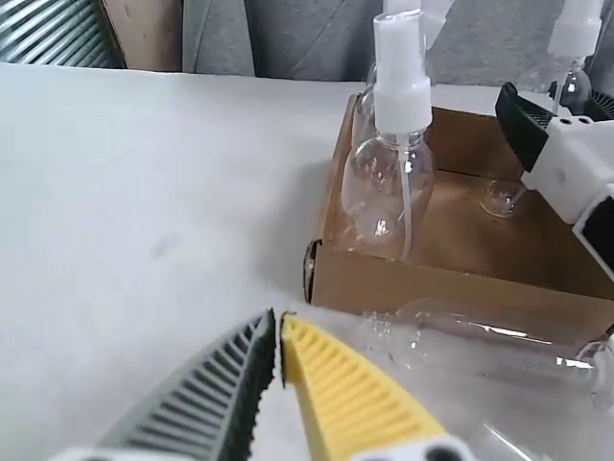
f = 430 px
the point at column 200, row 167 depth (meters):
0.37
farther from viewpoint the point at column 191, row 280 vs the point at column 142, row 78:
point at column 142, row 78
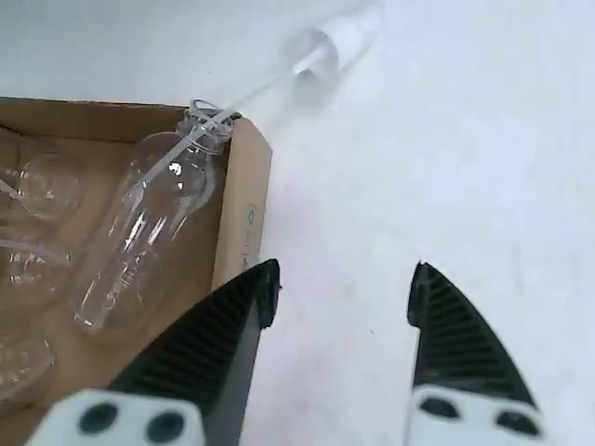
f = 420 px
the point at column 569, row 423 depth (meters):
0.19
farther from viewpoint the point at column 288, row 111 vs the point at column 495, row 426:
point at column 288, row 111
